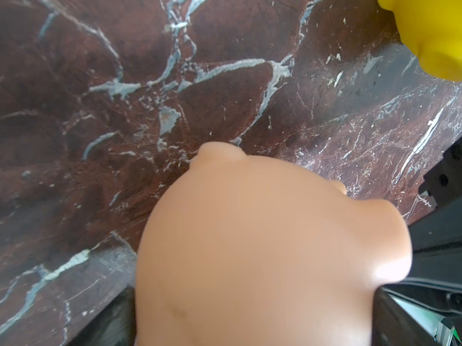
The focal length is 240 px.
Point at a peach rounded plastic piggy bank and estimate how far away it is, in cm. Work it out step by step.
Pixel: (266, 261)
Edges: (138, 256), (406, 274)
Span in pixels = √((406 - 138)² + (274 - 256)²) = 269 px
True span ≈ 8.9 cm
Distance = focal length · true span / span in pixels = 240 · 8.9 / 269 = 7.9 cm
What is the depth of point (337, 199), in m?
0.09
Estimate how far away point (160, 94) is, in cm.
11.9
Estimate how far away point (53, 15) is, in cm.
9.0
